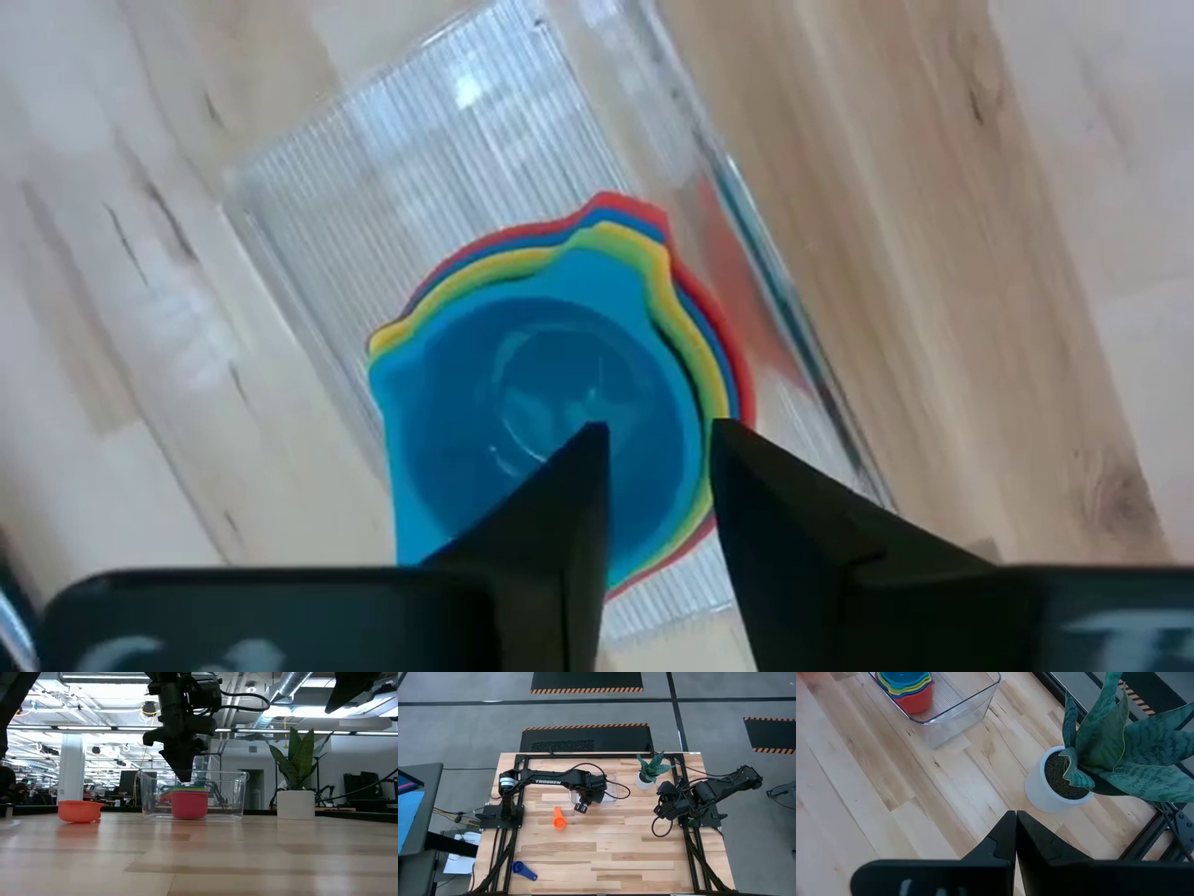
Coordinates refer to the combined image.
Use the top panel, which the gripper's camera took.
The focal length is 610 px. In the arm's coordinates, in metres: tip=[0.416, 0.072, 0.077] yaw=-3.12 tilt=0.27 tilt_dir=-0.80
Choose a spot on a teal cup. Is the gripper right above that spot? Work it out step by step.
Teal cup: pixel (504, 404)
Going straight down, the gripper lands at: (662, 435)
Gap right in the picture ~ -0.034 m
Gap up in the picture ~ 0.004 m
Picture right, in the arm's axes = (cos(yaw), sin(yaw)) = (cos(-3.12), sin(-3.12)) = (-1.000, -0.022)
Picture up, in the arm's axes = (-sin(yaw), cos(yaw)) = (0.022, -1.000)
Move = gap right * picture right + gap up * picture up = -0.034 * (-1.000, -0.022) + 0.004 * (0.022, -1.000) = (0.034, -0.003) m
Goal = tip + move = (0.416, 0.072) + (0.034, -0.003) = (0.450, 0.069) m
Length of the move = sqrt(0.034**2 + (-0.003)**2) = 0.034 m
Lined up (within 0.02 m)? 0.034 >= 0.02, so no
